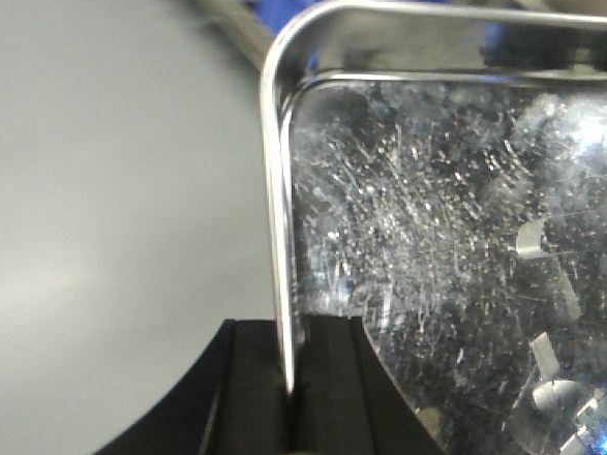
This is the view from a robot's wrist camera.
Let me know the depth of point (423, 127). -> 184 millimeters
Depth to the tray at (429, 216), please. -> 178 millimeters
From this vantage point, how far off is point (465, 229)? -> 181 millimeters
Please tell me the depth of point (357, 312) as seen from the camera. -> 161 millimeters
